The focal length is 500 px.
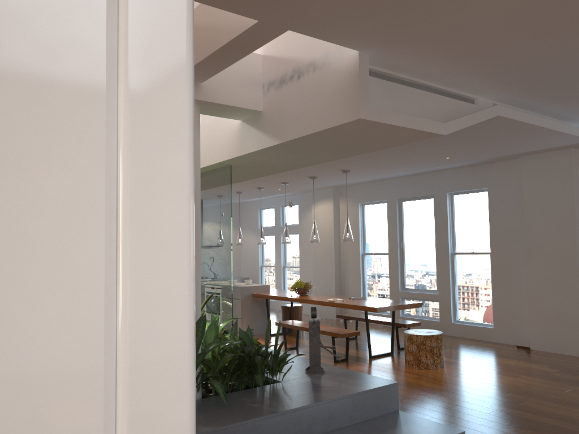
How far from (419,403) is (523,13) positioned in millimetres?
3400

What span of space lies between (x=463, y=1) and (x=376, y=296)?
295 inches

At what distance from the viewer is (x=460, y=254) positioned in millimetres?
8128

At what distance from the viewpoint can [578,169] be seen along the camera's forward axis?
663 cm

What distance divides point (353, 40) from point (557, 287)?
17.1 feet

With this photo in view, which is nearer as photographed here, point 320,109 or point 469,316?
point 320,109

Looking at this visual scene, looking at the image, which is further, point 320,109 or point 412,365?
point 412,365

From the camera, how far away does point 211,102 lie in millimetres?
3837

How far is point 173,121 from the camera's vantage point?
0.19 metres

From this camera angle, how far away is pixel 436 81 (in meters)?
3.84

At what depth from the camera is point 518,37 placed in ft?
10.0

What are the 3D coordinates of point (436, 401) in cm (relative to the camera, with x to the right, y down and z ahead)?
(137, 172, 468)

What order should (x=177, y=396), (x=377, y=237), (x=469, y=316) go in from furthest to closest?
(x=377, y=237) → (x=469, y=316) → (x=177, y=396)

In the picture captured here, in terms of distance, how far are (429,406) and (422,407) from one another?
0.07 m

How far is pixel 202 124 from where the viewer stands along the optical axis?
16.4 ft

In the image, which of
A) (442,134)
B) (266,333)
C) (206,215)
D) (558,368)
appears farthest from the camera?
(558,368)

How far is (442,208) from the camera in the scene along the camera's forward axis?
27.4 ft

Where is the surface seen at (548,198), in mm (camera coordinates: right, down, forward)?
(3522, -257, 6811)

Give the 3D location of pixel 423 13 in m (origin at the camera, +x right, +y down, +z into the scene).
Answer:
(0.73, -1.11, 2.73)

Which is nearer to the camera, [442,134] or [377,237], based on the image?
[442,134]

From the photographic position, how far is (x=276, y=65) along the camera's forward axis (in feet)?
13.1

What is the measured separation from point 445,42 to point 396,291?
653 centimetres

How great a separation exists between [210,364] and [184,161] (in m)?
3.67
